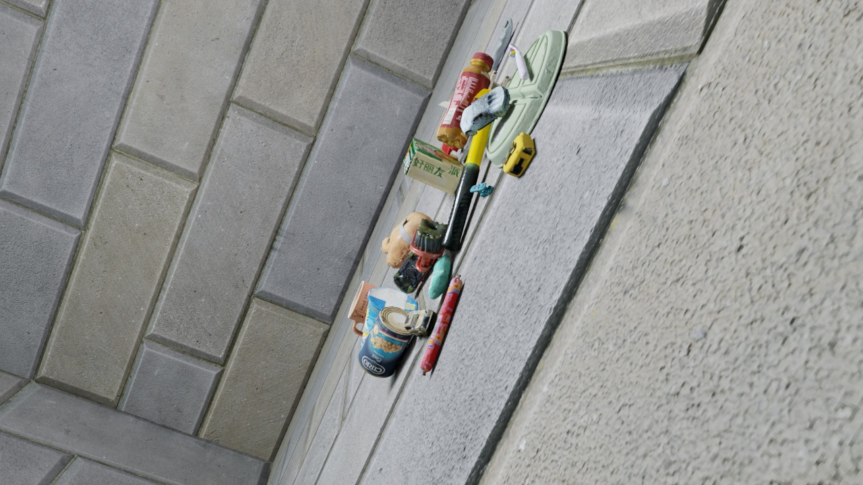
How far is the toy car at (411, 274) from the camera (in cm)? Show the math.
Endpoints: (418, 256), (397, 287)
Actual size ≈ 7.4 cm
Size in the image = √((418 - 397)² + (287 - 256)²) = 37 px
Focal length ≈ 620 px
Distance from the camera = focal length · actual size / size in the image = 620 · 7.4 / 37 = 124.0 cm
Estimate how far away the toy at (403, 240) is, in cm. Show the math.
Endpoints: (421, 212), (388, 266)
Actual size ≈ 14.1 cm
Size in the image = √((421 - 388)² + (266 - 212)²) = 63 px
Distance from the camera = focal length · actual size / size in the image = 620 · 14.1 / 63 = 138.8 cm
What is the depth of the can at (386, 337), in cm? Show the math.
Endpoints: (404, 310), (370, 374)
Actual size ≈ 13.1 cm
Size in the image = √((404 - 370)² + (374 - 310)²) = 72 px
Distance from the camera = focal length · actual size / size in the image = 620 · 13.1 / 72 = 112.8 cm
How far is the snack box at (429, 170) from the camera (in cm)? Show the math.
Endpoints: (405, 154), (460, 178)
Actual size ≈ 13.3 cm
Size in the image = √((460 - 405)² + (178 - 154)²) = 60 px
Distance from the camera = focal length · actual size / size in the image = 620 · 13.3 / 60 = 137.4 cm
